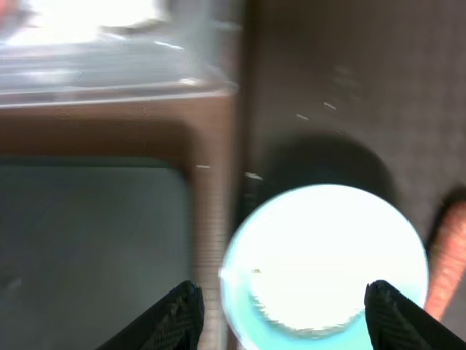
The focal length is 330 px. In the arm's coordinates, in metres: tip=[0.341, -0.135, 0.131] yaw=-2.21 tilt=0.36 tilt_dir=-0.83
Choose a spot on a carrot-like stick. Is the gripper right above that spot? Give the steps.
Carrot-like stick: pixel (462, 227)
Where the gripper would land: (267, 220)
Error right in the picture ≈ 0.131 m
Error up in the picture ≈ -0.009 m
Picture right, in the arm's axes = (cos(yaw), sin(yaw)) = (cos(-2.21), sin(-2.21)) = (-0.597, -0.803)
Picture up, in the arm's axes = (-sin(yaw), cos(yaw)) = (0.803, -0.597)
Move = error right × picture right + error up × picture up = 0.131 × (-0.597, -0.803) + (-0.009) × (0.803, -0.597) = (-0.085, -0.100) m
Target = tip + move = (0.341, -0.135) + (-0.085, -0.100) = (0.256, -0.235) m
Distance to move = √((-0.085)² + (-0.100)²) = 0.131 m
Lined up (within 0.02 m)? 0.131 ≥ 0.02, so no
